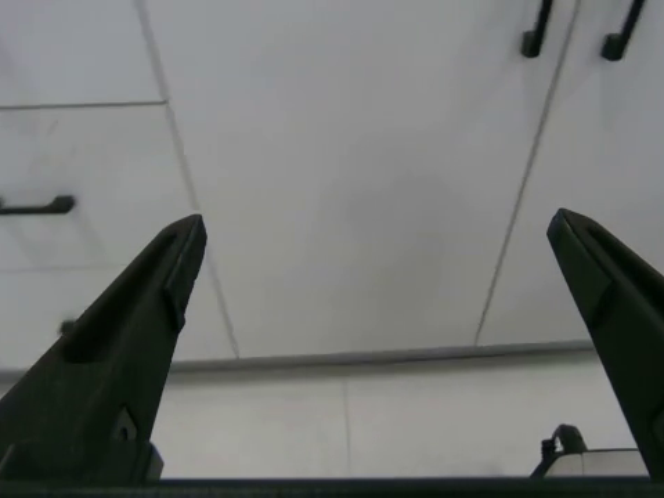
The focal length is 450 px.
Measure how far the spot at (303, 209) and the spot at (237, 136) are from each other. Use centimeters. Round it. Return JSON. Answer: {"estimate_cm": 12}
is the spot at (642, 343) closer than 20 centimetres to the camera
Return JSON. Answer: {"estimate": true}
Depth estimate for the spot at (303, 209), please. Use centimeters. Round it. Return JSON. Answer: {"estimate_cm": 55}
Find the distance between the spot at (237, 136) and the camera. Use centimeters. Round it. Return JSON. Answer: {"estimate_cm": 49}
